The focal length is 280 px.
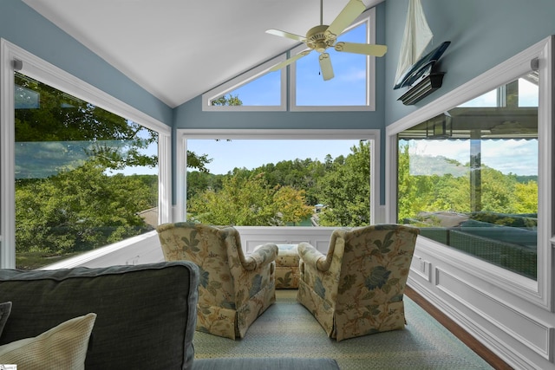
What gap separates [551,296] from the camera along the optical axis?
5.57 ft

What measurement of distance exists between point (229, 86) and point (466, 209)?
12.1 feet

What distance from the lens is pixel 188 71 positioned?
3686 millimetres

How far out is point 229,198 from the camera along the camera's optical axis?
4734mm

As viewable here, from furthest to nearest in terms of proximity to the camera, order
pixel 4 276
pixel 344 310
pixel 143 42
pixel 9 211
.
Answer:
pixel 143 42, pixel 344 310, pixel 9 211, pixel 4 276

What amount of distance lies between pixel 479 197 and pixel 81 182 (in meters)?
3.44

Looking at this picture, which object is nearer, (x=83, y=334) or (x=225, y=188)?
(x=83, y=334)

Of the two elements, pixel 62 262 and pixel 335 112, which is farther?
pixel 335 112

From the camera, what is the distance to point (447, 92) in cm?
281

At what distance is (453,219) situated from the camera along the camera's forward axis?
2809 millimetres

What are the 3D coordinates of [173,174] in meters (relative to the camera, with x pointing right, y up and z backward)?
(-1.69, 0.17, -4.57)

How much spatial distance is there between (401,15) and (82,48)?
12.5ft

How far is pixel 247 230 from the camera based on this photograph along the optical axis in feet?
15.1

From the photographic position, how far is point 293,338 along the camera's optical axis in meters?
2.28

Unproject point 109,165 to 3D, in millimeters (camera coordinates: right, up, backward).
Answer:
(-1686, 200, -2836)

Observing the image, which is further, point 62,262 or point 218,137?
point 218,137

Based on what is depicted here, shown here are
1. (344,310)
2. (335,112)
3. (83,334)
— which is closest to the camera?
(83,334)

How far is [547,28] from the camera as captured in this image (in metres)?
1.75

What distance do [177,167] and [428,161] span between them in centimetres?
361

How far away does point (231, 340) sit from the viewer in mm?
2256

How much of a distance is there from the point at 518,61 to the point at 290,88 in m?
3.05

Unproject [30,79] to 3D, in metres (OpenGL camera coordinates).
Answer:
(-1.75, 0.75, -2.00)

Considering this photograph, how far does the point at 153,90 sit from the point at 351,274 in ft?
10.9
